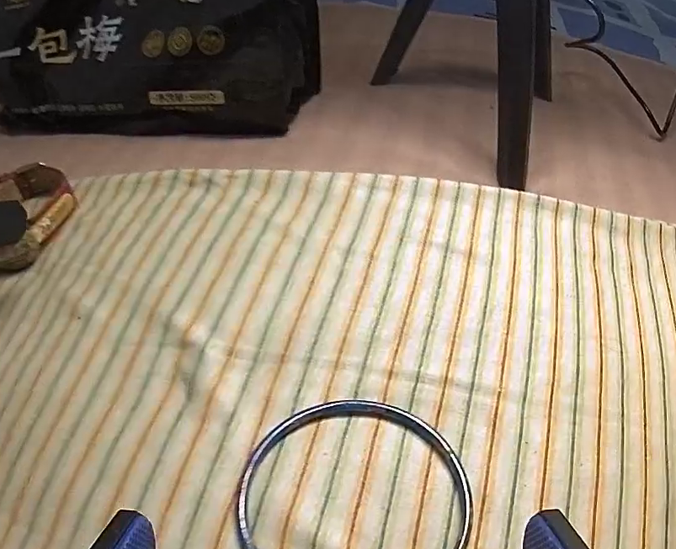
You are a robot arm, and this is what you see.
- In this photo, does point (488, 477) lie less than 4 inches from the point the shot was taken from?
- nope
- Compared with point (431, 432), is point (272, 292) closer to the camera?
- nope
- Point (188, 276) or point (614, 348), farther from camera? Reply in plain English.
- Looks like point (188, 276).
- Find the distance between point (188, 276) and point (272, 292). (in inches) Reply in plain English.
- It comes to 1.4 inches.
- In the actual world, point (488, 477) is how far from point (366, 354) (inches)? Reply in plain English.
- About 2.3 inches.
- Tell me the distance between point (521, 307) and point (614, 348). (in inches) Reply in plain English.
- They're about 1.5 inches apart.
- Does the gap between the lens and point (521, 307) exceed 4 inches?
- yep
